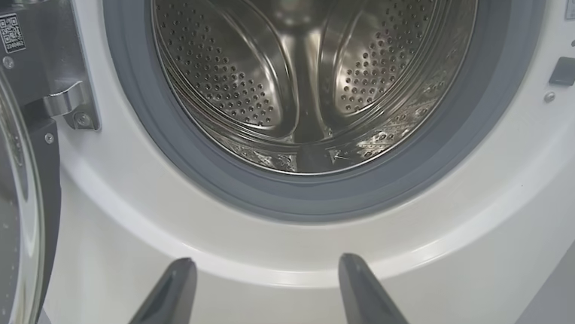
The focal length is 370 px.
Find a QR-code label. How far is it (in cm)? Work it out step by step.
Pixel: (8, 25)
Opposite edges: (5, 15), (15, 50)
Span in pixels = √((15 − 5)² + (50 − 15)²) = 36 px
Real span ≈ 2.0 cm
Distance = focal length × real span / span in pixels = 370 × 2.0 / 36 = 20.6 cm
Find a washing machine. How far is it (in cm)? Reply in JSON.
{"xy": [98, 105], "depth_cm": 28.5}
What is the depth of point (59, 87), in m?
0.256
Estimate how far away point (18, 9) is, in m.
0.215
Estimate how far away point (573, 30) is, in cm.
26.6
